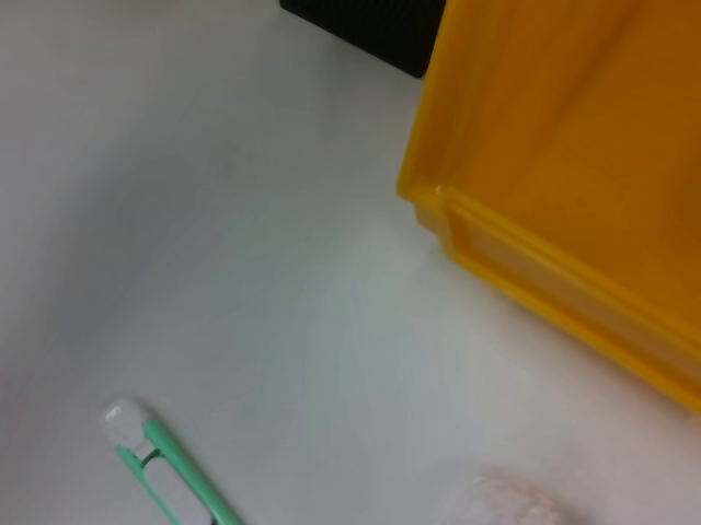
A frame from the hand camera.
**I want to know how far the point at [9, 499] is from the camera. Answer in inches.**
about 9.0 in

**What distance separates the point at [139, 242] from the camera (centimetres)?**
about 25.4 cm

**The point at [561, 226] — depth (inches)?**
about 9.2 in

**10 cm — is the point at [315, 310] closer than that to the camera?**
no

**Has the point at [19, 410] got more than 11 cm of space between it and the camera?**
yes

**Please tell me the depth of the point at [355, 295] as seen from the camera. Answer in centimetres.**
about 23.5 cm

